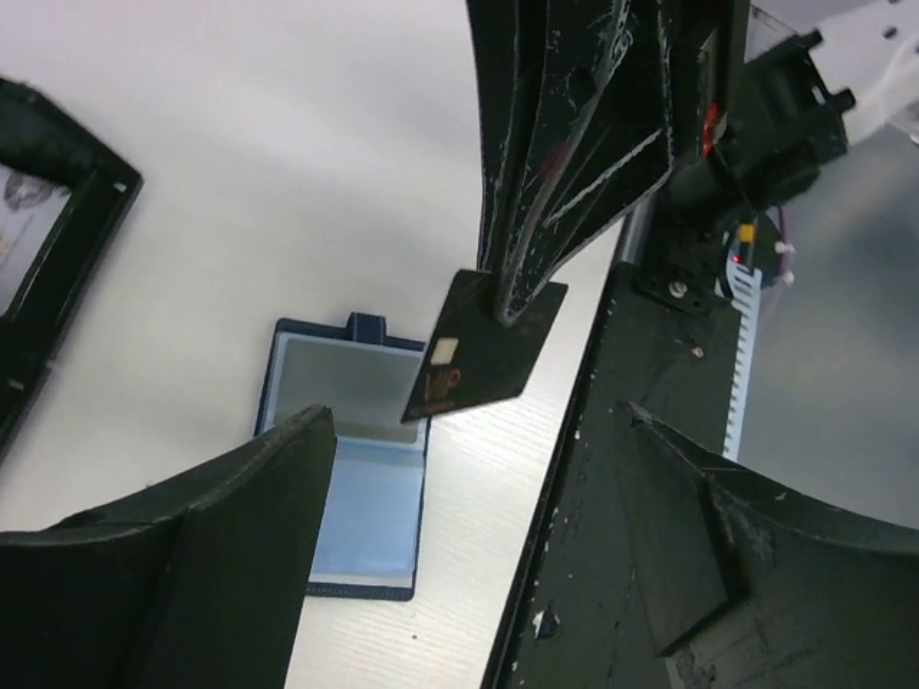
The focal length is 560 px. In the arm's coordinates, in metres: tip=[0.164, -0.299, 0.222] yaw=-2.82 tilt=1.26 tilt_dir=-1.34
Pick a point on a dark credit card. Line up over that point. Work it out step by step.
Dark credit card: at (480, 362)
Going straight down, the gripper lands at: (380, 499)
Error right in the image ≈ 0.015 m
Error up in the image ≈ 0.032 m
Image right, in the arm's axes = (cos(yaw), sin(yaw)) = (cos(-2.82), sin(-2.82)) = (-0.949, -0.316)
Image up, in the arm's axes = (-sin(yaw), cos(yaw)) = (0.316, -0.949)
Move = error right * image right + error up * image up = 0.015 * (-0.949, -0.316) + 0.032 * (0.316, -0.949) = (-0.004, -0.035) m
New position = tip + move = (0.164, -0.299) + (-0.004, -0.035) = (0.160, -0.334) m
Distance to move = sqrt((-0.004)^2 + (-0.035)^2) = 0.035 m
Lined up before moving (within 0.02 m)? 0.035 >= 0.02, so no
